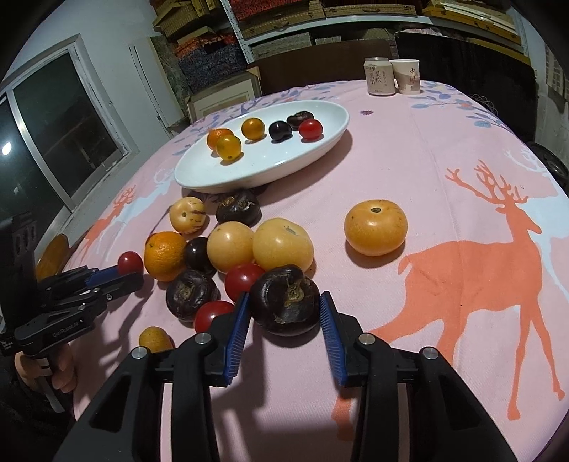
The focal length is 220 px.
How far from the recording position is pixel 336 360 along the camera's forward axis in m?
0.077

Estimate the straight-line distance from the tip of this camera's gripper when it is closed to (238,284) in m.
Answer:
0.033

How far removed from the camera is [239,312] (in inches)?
3.95

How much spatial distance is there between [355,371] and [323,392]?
0.050 m

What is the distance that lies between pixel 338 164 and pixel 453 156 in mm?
142

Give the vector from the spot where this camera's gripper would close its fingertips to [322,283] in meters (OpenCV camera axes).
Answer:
(0.024, -0.009, 0.015)

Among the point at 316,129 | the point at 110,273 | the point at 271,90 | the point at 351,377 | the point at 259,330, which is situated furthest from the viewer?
the point at 271,90

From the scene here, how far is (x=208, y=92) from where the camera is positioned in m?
1.249

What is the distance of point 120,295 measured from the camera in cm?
15.0

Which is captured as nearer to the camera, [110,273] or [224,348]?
[224,348]

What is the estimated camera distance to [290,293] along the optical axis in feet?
0.376

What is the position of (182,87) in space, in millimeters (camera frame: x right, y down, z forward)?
(-837, -1255, 1298)

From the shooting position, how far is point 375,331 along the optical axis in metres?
0.111

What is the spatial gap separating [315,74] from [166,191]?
1.213 m

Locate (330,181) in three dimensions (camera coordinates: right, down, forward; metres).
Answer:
(0.045, -0.061, 0.211)

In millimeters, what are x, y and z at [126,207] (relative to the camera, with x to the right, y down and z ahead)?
(-317, -71, 349)

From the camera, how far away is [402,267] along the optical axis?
131 mm

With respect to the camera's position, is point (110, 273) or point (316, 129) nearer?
point (110, 273)

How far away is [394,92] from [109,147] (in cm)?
163.4

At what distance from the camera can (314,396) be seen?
0.097 m

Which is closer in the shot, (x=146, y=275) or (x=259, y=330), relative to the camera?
(x=259, y=330)

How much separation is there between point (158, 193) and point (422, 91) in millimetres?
616

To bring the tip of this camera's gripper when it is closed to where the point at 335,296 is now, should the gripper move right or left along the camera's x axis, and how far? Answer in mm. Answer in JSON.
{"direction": "right", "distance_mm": 31}

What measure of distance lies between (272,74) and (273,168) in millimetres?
1341

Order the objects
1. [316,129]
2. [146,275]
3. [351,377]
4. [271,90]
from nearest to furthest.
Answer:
[351,377] < [146,275] < [316,129] < [271,90]

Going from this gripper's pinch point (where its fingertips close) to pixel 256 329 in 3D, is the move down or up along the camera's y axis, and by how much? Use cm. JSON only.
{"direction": "down", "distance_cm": 2.1}

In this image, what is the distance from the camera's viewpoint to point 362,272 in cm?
13.9
